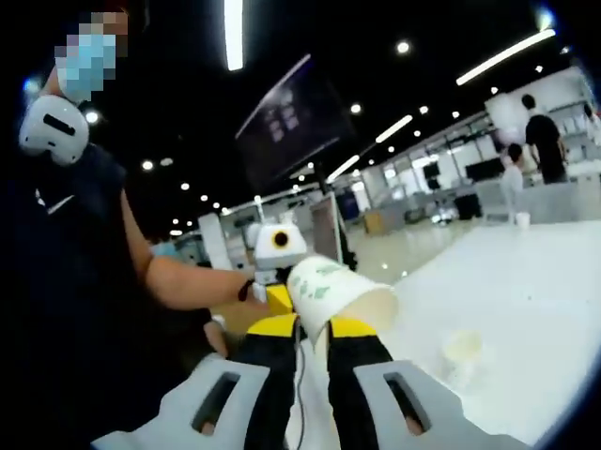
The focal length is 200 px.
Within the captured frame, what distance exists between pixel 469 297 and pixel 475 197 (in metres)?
4.058

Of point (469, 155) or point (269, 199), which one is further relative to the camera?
point (269, 199)

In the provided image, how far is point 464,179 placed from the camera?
374.6cm

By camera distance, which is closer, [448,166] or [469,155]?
[469,155]

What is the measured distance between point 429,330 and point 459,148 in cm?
543.4

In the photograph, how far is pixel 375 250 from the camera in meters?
4.116

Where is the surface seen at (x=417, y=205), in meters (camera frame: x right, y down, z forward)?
(2.857, -0.597, 4.748)

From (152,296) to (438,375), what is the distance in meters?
0.512

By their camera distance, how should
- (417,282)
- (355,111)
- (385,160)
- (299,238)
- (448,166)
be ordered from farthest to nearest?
(385,160)
(448,166)
(355,111)
(417,282)
(299,238)

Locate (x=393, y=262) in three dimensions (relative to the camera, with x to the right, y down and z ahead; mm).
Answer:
(1380, 574, 3048)

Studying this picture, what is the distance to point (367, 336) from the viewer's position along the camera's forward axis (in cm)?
8.3

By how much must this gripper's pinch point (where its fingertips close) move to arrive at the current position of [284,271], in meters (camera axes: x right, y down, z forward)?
(-0.048, 0.007, 0.151)

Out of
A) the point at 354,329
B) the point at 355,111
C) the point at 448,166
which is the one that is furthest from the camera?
the point at 448,166

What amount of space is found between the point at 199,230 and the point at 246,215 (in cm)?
153.3

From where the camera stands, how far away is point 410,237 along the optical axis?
398.4 centimetres

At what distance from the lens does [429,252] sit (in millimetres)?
2824

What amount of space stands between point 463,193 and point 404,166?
6.186 feet

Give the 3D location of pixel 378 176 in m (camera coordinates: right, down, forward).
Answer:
(1.949, -1.460, 5.289)

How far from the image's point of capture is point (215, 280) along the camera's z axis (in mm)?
336

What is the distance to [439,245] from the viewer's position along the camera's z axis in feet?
9.655

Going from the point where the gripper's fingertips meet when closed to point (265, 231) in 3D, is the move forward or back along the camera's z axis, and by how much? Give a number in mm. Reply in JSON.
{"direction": "forward", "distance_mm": 155}

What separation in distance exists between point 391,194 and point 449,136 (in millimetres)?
2418

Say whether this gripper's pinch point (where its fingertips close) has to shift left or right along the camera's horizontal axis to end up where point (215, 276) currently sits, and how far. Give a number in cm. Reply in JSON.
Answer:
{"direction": "left", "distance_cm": 19.2}

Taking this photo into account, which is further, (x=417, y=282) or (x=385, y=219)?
(x=385, y=219)

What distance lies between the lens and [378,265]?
3.213 metres

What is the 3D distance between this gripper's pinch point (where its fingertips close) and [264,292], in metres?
0.109

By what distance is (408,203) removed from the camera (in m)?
4.895
